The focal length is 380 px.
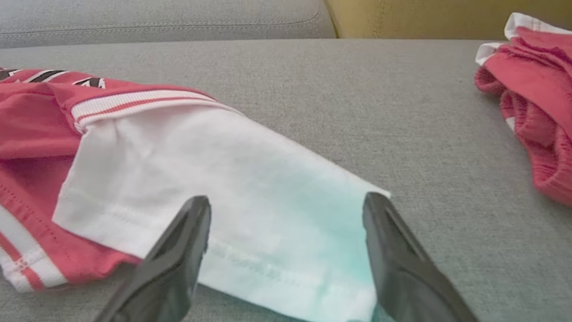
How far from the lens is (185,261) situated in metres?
0.085

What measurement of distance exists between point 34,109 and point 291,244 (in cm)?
13.6

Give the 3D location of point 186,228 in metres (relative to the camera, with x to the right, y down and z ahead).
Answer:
(-0.025, 0.017, 0.094)

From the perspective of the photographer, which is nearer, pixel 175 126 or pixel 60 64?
pixel 175 126

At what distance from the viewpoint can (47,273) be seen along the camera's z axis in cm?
13.5

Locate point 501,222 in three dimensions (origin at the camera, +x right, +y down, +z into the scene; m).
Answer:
(0.100, 0.028, 0.175)

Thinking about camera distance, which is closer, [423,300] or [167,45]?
[423,300]

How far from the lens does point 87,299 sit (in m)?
0.140

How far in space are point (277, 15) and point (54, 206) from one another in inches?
18.20

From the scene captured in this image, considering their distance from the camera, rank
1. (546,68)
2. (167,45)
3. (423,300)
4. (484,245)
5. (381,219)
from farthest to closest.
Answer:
(167,45), (546,68), (484,245), (381,219), (423,300)

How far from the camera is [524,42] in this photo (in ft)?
0.787

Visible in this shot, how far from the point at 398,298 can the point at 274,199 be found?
0.081m

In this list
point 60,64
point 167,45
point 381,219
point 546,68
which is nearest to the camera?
point 381,219

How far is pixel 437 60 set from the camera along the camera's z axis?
327 mm

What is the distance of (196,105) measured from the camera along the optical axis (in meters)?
0.178

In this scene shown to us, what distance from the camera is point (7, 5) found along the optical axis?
1.821 ft

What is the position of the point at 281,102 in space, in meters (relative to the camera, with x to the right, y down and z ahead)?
(-0.003, -0.038, 0.251)

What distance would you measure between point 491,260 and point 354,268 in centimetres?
6.3

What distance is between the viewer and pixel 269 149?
161 millimetres

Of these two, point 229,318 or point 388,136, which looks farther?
point 388,136

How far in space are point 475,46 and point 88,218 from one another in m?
0.367

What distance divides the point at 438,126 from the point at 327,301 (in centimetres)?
14.6

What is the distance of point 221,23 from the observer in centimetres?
53.5
